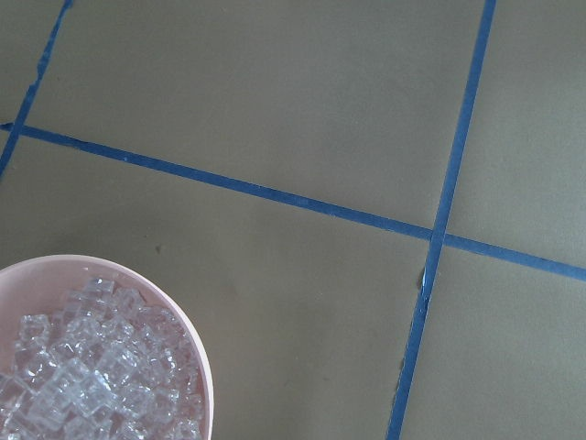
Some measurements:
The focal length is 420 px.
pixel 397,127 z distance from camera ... 15.1 in
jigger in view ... no
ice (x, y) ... 87,368
